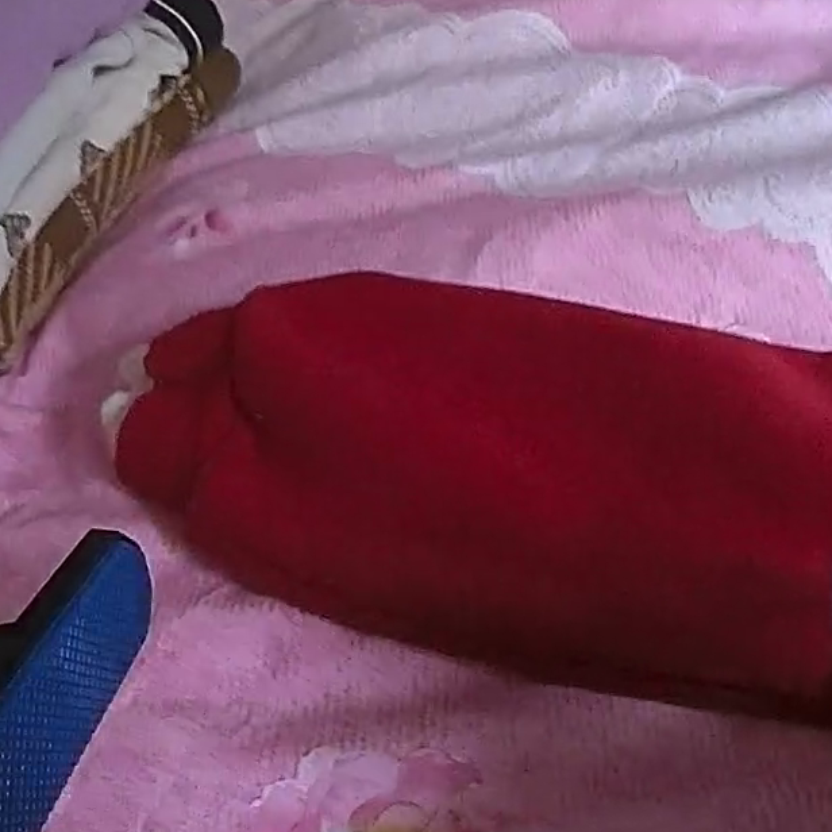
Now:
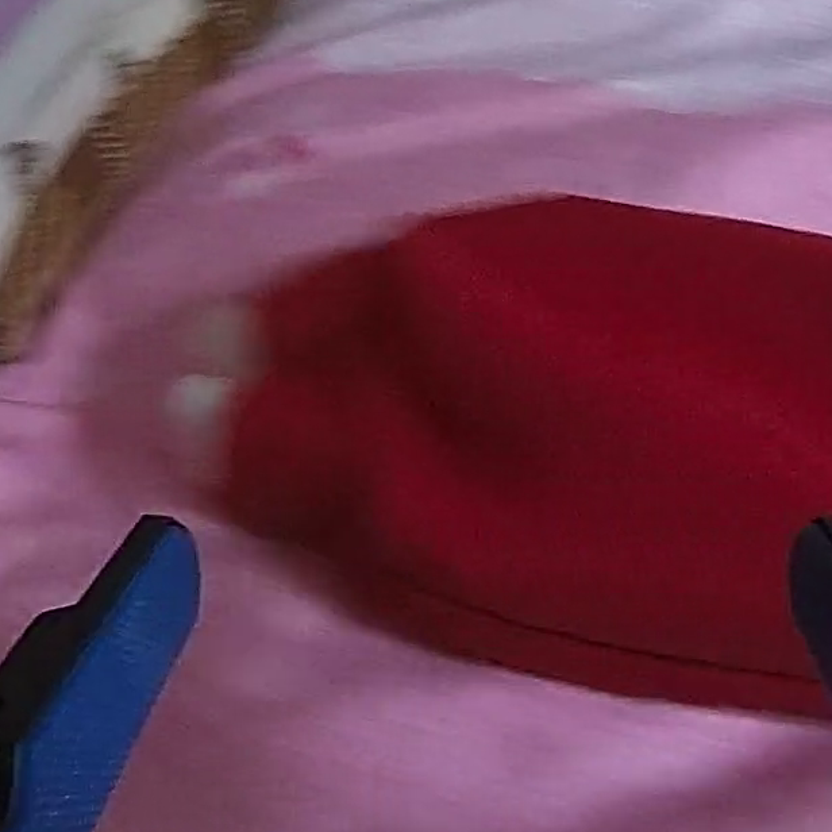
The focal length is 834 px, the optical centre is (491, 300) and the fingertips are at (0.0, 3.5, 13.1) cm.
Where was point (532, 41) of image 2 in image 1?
[416, 128]
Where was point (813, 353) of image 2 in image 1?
[542, 397]
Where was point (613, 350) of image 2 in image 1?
[379, 389]
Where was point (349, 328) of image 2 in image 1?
[207, 367]
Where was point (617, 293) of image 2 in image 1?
[392, 348]
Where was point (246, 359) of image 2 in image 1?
[142, 384]
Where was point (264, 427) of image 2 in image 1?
[142, 431]
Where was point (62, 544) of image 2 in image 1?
[30, 506]
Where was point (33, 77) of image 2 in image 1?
[21, 164]
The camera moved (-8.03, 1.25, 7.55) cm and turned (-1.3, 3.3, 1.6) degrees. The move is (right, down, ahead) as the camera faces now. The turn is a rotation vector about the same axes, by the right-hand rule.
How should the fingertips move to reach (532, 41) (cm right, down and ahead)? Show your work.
Match in image 1: (416, 128)
Lens distortion: small
Corrected for the turn = (416, 128) rotated by (1.3, -3.3, -1.6) degrees = (362, 110)
Parallax in x = 362 - 532 = -170 px
Pixels from centre = 362 - 491 = -129 px
Depth = (focal length * move right - pixels from centre * move ahead) / parallax = (834 * (-8.03) - (-129) * 7.55) / (-170) = (-6697.02 - (-973.95)) / (-170) = -5723.07 / (-170) = 33.7 cm
Right of the camera ~ 1.7 cm
Down from the camera ~ -10.9 cm
From the fingertips = (right, down, depth) - fingertips = (1.7, -10.9, 33.7) - (0.0, 3.5, 13.1) = (1.7, -14.4, 20.6) cm
Between the fingers? no
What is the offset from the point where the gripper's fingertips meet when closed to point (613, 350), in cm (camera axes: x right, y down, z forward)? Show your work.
Match in image 1: (379, 389)
Lens distortion: small
Corrected for the turn = (379, 389) rotated by (1.3, -3.3, -1.6) degrees = (332, 374)
Parallax in x = 332 - 613 = -281 px
Pixels from centre = 332 - 491 = -159 px
Depth = (focal length * move right - pixels from centre * move ahead) / parallax = (834 * (-8.03) - (-159) * 7.55) / (-281) = (-6697.02 - (-1200.45)) / (-281) = -5496.57 / (-281) = 19.6 cm
Right of the camera = (x - centre x) * depth / focal length = (613 - 491) * 19.6 / 834 = 2.9 cm
Down from the camera = (y - centre y) * depth / focal length = (350 - 300) * 19.6 / 834 = 1.2 cm
From the fingertips = (right, down, depth) - fingertips = (2.9, 1.2, 19.6) - (0.0, 3.5, 13.1) = (2.9, -2.3, 6.5) cm
Between the fingers? no
